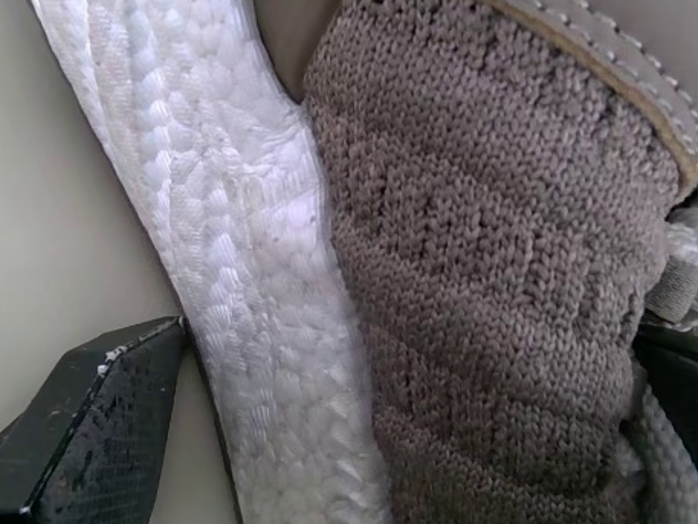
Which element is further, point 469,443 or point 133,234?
point 133,234

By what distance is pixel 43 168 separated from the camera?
0.096m

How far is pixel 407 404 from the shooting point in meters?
0.077

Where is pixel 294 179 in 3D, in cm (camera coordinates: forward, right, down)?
(8.0, -0.7, -1.1)

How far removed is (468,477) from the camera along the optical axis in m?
0.074

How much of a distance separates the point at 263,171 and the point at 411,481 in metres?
0.046

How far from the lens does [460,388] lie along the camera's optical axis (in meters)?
0.073

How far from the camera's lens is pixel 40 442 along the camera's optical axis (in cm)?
6.2

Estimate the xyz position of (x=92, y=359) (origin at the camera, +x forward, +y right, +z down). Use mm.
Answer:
(74, -32, 12)

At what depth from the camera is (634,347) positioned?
0.279 ft

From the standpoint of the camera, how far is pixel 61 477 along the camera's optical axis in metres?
0.060

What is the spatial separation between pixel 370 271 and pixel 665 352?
0.133 ft

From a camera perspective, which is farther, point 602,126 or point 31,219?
point 31,219

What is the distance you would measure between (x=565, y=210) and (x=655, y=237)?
14 mm

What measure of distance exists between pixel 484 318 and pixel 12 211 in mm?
72

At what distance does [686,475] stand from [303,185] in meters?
0.060

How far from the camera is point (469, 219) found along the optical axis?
7.0 cm

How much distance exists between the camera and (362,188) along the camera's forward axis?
0.075m

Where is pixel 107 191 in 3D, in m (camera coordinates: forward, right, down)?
(0.103, -0.041, -0.012)

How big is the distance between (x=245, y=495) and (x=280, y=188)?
0.164ft

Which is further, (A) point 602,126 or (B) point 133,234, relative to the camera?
(B) point 133,234
